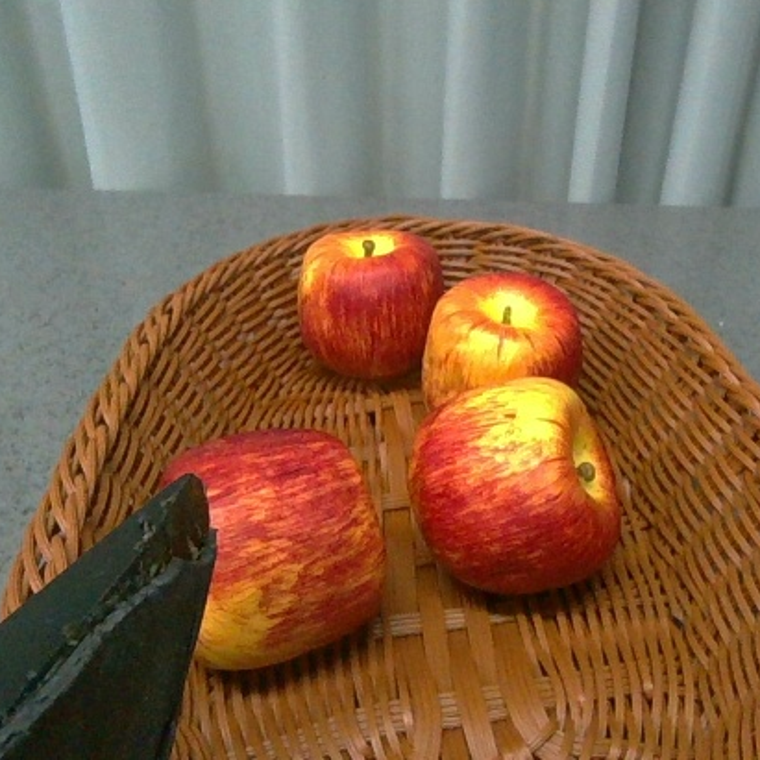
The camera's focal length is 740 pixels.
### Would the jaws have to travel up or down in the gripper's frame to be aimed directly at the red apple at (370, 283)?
down

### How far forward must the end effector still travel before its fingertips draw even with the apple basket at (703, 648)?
7.1 centimetres

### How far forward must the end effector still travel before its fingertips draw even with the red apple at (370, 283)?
20.7 centimetres

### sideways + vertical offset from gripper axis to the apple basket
7.5 centimetres to the right and 13.2 centimetres down

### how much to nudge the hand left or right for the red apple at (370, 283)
3.7 centimetres to the left

